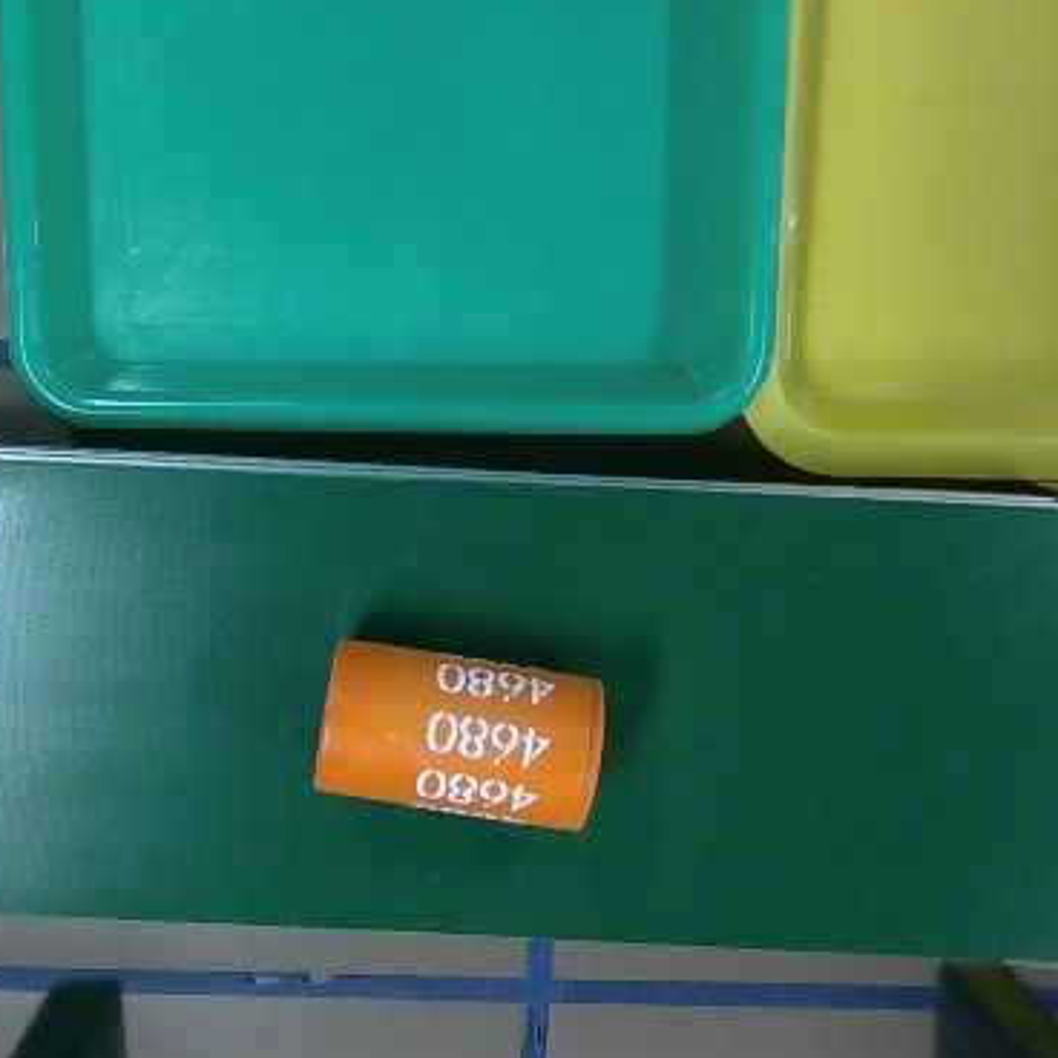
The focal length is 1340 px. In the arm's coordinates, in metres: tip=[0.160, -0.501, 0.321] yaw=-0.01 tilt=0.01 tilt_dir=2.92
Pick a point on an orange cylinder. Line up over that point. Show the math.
Orange cylinder: at (447, 734)
Where the gripper would land: (471, 617)
Gap right in the image ≈ -0.009 m
Gap up in the image ≈ -0.029 m
Image right, in the arm's axes = (cos(yaw), sin(yaw)) = (cos(-0.01), sin(-0.01)) = (1.000, -0.010)
Image up, in the arm's axes = (-sin(yaw), cos(yaw)) = (0.010, 1.000)
Move = gap right × image right + gap up × image up = -0.009 × (1.000, -0.010) + (-0.029) × (0.010, 1.000) = (-0.009, -0.029) m
New position = tip + move = (0.160, -0.501) + (-0.009, -0.029) = (0.151, -0.530) m
Distance to move = √((-0.009)² + (-0.029)²) = 0.030 m
Lined up to begin with (within 0.02 m)? 0.030 ≥ 0.02, so no
